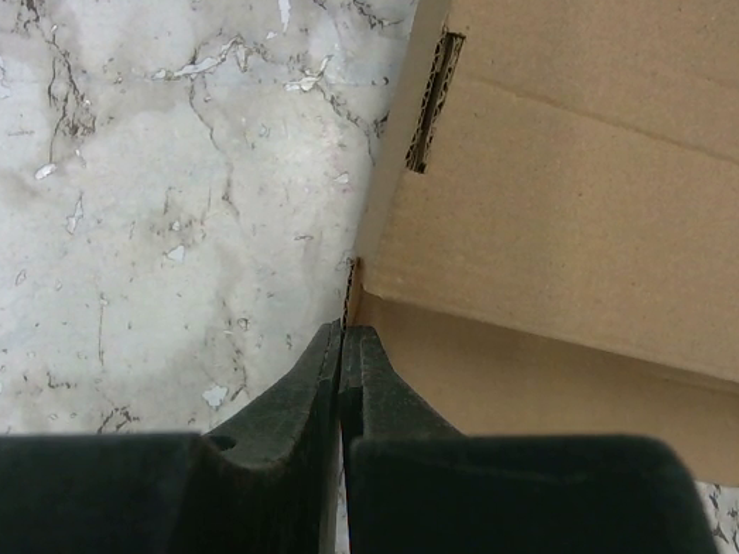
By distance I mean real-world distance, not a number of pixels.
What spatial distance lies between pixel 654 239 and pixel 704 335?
0.028m

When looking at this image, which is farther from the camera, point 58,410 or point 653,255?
point 58,410

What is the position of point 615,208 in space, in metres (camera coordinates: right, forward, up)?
(0.055, 0.124, 0.015)

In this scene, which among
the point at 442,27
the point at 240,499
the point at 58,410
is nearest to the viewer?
the point at 240,499

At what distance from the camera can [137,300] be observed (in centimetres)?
16.5

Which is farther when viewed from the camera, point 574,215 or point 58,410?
point 58,410

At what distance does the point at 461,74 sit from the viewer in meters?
0.117

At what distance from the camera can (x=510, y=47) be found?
0.385 feet

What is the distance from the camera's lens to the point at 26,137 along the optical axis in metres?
0.162

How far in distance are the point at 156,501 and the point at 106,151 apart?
15.8cm

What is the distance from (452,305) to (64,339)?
0.372 ft

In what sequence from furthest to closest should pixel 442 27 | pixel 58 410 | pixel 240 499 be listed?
pixel 58 410
pixel 442 27
pixel 240 499

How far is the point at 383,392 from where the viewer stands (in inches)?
3.78

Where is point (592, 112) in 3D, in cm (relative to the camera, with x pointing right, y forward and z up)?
(4.9, 12.1, 3.6)

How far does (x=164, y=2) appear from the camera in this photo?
172mm

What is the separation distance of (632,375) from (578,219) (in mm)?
76

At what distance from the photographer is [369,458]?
0.034 m

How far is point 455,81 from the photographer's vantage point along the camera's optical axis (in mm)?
117

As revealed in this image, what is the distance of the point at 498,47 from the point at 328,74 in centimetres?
7.7

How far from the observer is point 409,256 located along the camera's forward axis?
0.400 ft

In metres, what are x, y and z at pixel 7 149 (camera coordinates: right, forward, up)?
(-0.106, 0.161, 0.037)

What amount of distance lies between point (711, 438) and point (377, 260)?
0.137 m

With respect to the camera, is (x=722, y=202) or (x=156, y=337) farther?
(x=156, y=337)
